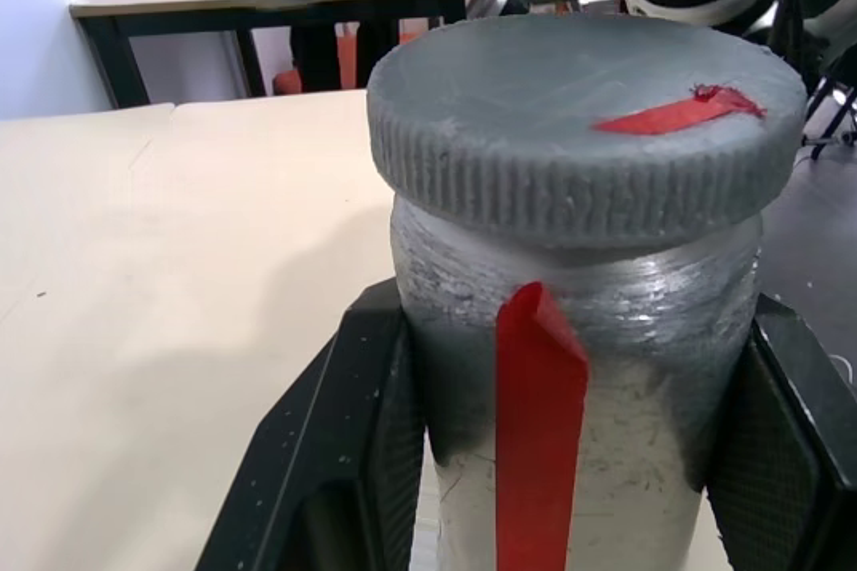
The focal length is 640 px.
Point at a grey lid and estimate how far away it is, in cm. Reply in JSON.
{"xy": [488, 106], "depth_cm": 6.3}
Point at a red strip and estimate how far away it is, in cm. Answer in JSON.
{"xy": [541, 360], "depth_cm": 6.3}
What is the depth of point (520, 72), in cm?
7.1
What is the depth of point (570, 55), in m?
0.075
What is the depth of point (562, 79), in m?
0.069
